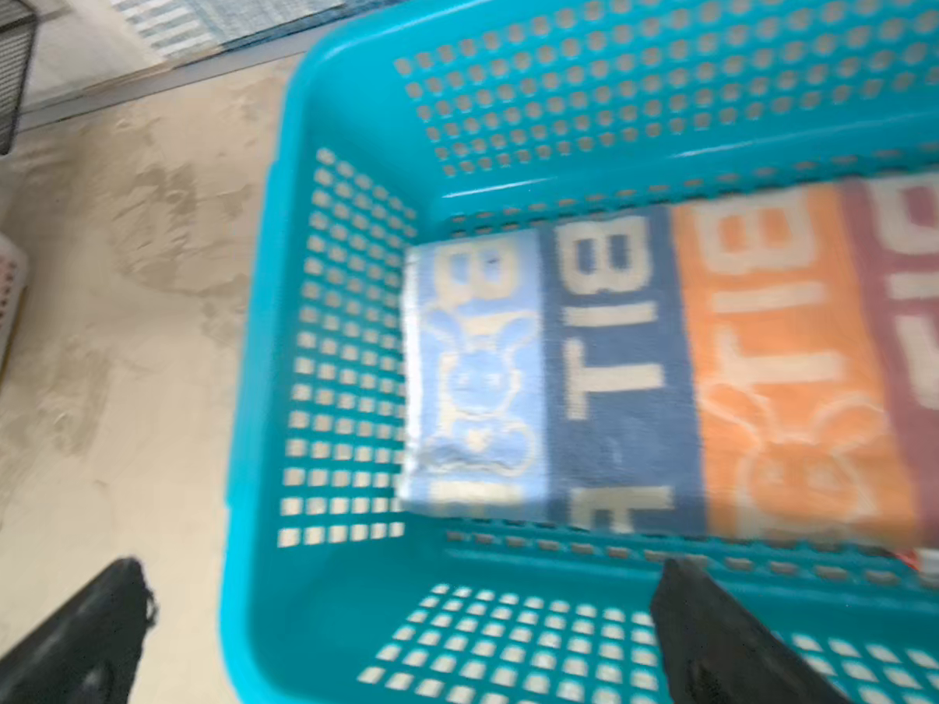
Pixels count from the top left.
To get to the teal basket near (895, 9), does the towel near (848, 360) need to travel up or down in the frame?
up

For the gripper to distance itself from the towel near (848, 360), does it need to move left or right?
left

If the gripper stays put, must the teal basket near (895, 9) move to the right to align with it? Yes or no?
no

If the gripper travels 300mm the way it's pointing, do its fingertips pass the point level with the teal basket near (895, 9)? Yes or no?
yes

